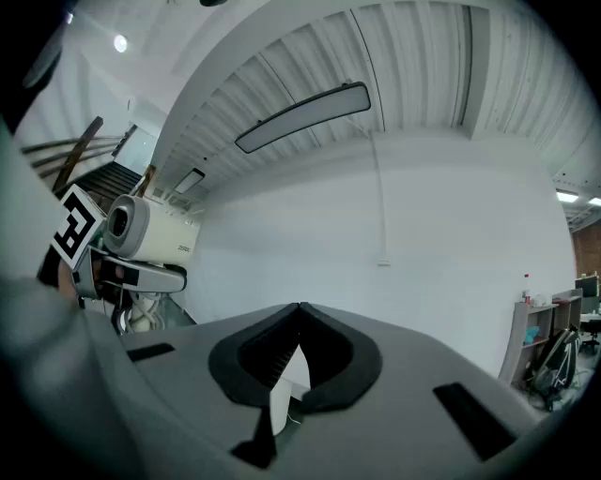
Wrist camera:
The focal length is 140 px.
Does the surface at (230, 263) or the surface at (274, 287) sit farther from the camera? the surface at (230, 263)
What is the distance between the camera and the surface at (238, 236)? about 1.57 meters
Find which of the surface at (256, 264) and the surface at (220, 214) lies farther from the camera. the surface at (220, 214)
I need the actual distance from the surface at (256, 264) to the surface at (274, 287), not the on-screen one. about 0.31 meters
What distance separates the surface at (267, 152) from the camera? about 1.58 meters
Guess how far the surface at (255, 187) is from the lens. about 1.72 meters
